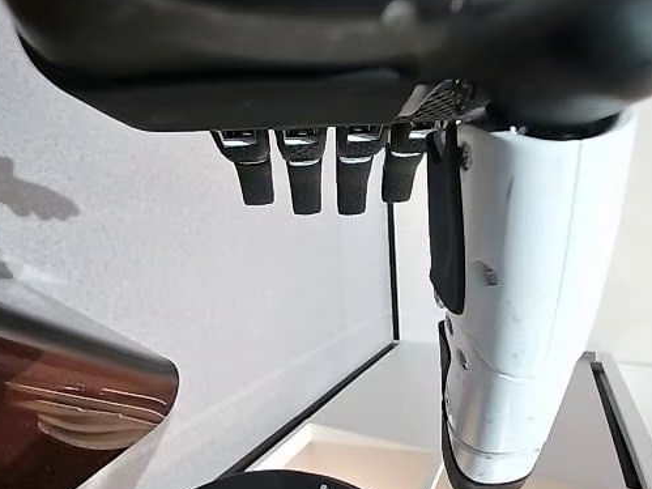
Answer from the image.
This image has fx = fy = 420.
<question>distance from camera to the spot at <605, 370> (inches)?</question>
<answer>39 inches.</answer>
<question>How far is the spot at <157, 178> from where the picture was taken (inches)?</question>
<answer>25 inches.</answer>
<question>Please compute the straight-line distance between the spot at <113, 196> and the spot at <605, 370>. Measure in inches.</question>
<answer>44 inches.</answer>
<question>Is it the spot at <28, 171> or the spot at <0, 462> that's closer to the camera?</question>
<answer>The spot at <0, 462>.</answer>
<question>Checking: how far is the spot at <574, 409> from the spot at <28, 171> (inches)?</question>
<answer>40 inches.</answer>
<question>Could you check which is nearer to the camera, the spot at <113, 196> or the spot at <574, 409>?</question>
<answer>The spot at <113, 196>.</answer>
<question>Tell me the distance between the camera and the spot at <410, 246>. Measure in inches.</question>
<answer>55 inches.</answer>
